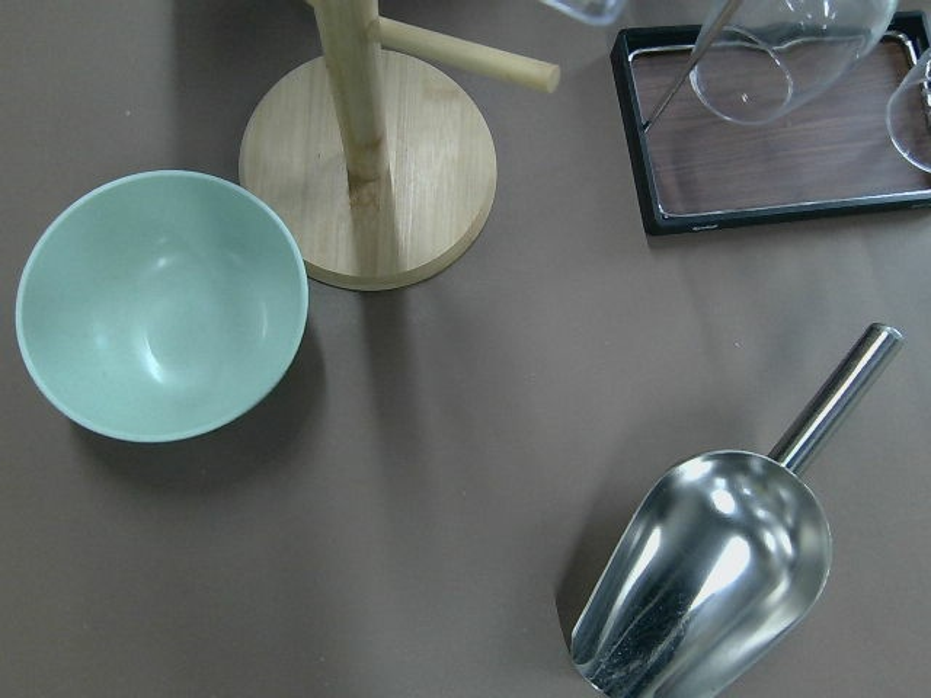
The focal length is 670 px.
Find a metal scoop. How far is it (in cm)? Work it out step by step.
Position in the image: (719, 563)
Opposite edges: (693, 456), (822, 585)
Apparent size = sqrt((822 - 693)^2 + (585 - 456)^2) = 182 px
True size: about 8.7 cm
Depth = focal length * true size / apparent size = 670 * 8.7 / 182 = 32.0 cm
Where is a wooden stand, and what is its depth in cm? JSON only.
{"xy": [370, 151], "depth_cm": 35.5}
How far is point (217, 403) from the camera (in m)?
0.345
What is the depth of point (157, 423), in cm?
32.4
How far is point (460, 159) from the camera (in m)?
0.397
